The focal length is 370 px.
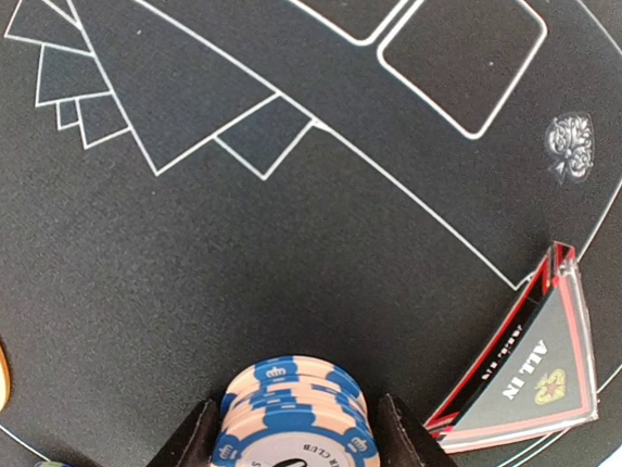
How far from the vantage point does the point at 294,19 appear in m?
0.079

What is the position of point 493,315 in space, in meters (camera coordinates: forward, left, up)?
(0.093, -0.050, -0.022)

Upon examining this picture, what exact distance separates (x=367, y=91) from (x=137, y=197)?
2.36 inches

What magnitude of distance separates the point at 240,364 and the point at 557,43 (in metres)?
0.125

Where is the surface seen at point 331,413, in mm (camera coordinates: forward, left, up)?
(73, -5, -38)

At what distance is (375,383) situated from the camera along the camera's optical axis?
0.094 meters

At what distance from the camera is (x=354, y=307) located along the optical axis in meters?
0.090

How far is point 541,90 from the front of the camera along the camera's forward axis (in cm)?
8.4

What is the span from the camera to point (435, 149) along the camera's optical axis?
0.280 feet

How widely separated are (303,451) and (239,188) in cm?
6.1

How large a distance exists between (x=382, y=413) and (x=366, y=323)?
0.025 metres

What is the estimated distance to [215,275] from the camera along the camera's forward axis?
8.7 centimetres

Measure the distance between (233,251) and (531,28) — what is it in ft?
0.330

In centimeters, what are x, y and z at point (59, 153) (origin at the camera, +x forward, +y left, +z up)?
(8.0, 6.5, 2.1)

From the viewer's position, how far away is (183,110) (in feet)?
0.265

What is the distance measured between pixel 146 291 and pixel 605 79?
5.77 inches

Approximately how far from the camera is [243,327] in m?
0.089

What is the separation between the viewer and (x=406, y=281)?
9.0 cm
